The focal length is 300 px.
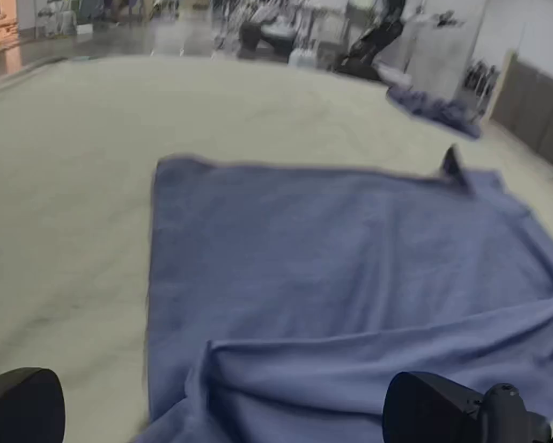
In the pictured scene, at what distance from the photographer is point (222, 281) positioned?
0.22m

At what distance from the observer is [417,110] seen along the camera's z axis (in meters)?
0.78

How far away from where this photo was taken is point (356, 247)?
282mm

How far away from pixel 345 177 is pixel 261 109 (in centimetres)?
22.8

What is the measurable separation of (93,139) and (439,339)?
17.31 inches

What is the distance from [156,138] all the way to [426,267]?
1.150 ft

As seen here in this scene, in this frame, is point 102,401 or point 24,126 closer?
point 102,401

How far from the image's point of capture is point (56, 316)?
6.24 inches

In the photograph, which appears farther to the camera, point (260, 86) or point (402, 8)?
point (402, 8)

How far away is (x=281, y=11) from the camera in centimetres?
356.1

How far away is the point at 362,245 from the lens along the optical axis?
0.29 meters

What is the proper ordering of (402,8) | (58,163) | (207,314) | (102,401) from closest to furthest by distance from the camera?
(102,401) < (207,314) < (58,163) < (402,8)

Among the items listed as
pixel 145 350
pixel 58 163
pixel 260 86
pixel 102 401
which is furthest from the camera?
pixel 260 86

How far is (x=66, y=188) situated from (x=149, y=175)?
0.296ft

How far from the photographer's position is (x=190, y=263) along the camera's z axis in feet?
0.73

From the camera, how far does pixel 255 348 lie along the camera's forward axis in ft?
0.57

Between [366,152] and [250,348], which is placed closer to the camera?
[250,348]

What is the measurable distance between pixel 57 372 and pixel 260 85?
0.66 m

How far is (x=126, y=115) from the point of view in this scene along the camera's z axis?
0.41m

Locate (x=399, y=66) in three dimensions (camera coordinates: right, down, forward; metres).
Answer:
(1.608, -1.919, 3.377)

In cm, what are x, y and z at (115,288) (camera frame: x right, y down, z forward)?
(-11.2, 4.7, 18.9)

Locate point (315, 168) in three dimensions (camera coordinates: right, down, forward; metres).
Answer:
(0.050, -0.066, 0.380)

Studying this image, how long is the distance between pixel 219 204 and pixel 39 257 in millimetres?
167
